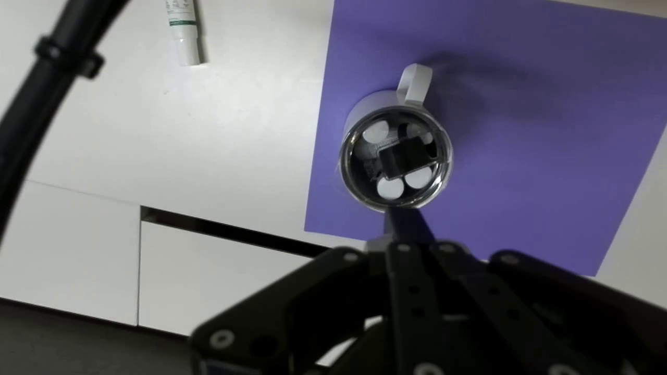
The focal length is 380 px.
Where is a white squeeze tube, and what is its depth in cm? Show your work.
Position in the image: (184, 46)
Endpoints: (172, 33), (197, 30)
Span in pixels = √((197 - 172)² + (33 - 30)²) = 25 px
True span ≈ 2.2 cm
Depth = focal length · true span / span in pixels = 380 · 2.2 / 25 = 33.4 cm
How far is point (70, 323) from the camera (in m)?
0.496
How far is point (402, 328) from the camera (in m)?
0.082
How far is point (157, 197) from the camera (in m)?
0.426
